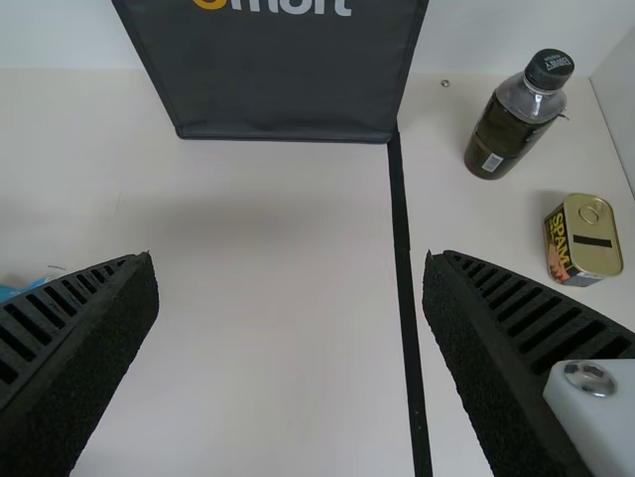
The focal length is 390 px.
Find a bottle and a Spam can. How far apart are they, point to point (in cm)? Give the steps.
Bottle: at (528, 101), depth ≈ 40.9 cm
Spam can: at (580, 233), depth ≈ 43.5 cm
Gap across the image ≈ 15.7 cm
Depth gap = 43.5 - 40.9 = 2.6 cm
Straight-line distance = √(gap across the image² + depth gap²) = √(15.7² + 2.6²) = 15.9 cm
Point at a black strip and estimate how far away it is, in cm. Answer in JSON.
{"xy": [395, 164], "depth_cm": 52.5}
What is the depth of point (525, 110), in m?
0.413
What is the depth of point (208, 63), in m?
0.429
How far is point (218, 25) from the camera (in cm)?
38.8
